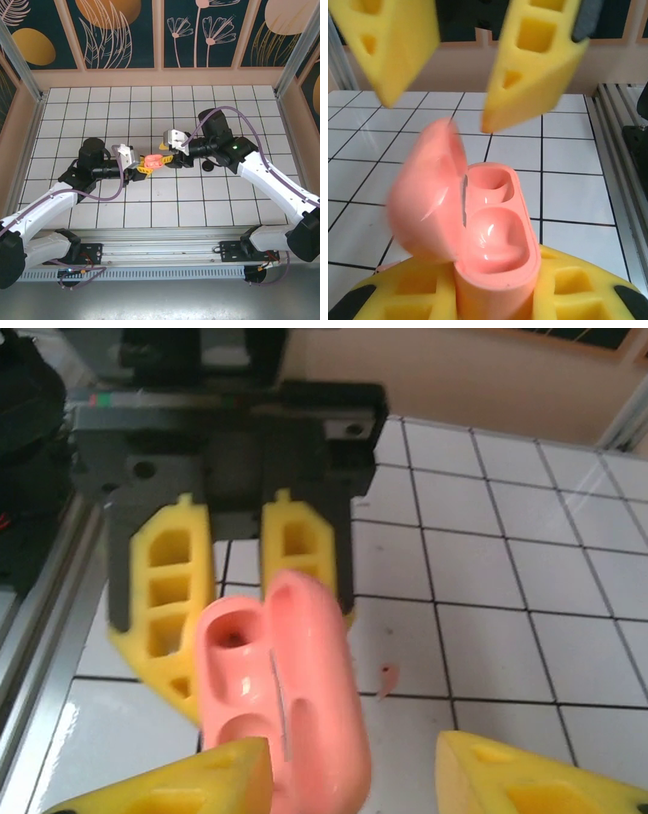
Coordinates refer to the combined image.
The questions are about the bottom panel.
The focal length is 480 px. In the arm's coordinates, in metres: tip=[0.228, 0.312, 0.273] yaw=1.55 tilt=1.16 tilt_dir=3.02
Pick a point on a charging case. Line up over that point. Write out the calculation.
Charging case: pixel (289, 712)
Where the gripper would land: (347, 766)
Gap right in the picture: about -0.011 m
Gap up in the picture: about 0.016 m
Picture right, in the arm's axes = (cos(yaw), sin(yaw)) = (cos(1.55), sin(1.55)) = (0.021, 1.000)
Picture up, in the arm's axes = (-sin(yaw), cos(yaw)) = (-1.000, 0.021)
Move = gap right * picture right + gap up * picture up = -0.011 * (0.021, 1.000) + 0.016 * (-1.000, 0.021) = (-0.016, -0.011) m
Target = tip + move = (0.228, 0.312) + (-0.016, -0.011) = (0.212, 0.301) m
Distance to move = sqrt((-0.016)^2 + (-0.011)^2) = 0.019 m
Lined up already (within 0.02 m)? 0.019 < 0.02, so yes
